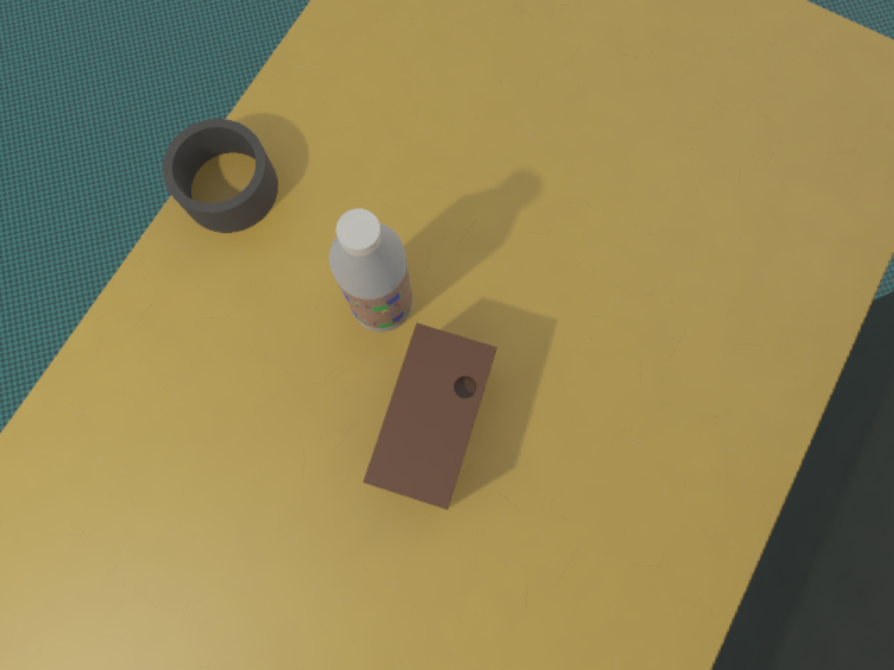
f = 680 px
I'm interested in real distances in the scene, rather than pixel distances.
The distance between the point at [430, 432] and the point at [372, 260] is 14.2 centimeters.
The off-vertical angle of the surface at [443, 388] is 90 deg.
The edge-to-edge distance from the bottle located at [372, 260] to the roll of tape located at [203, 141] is 11.5 centimeters.
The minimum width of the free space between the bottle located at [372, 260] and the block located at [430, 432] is 2.5 centimeters.
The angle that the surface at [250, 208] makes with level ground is 90 deg.
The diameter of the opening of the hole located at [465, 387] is 1.8 centimeters.
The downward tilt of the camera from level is 76 deg.
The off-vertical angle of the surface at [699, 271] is 90 deg.
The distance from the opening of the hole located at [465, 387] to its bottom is 1.1 centimeters.
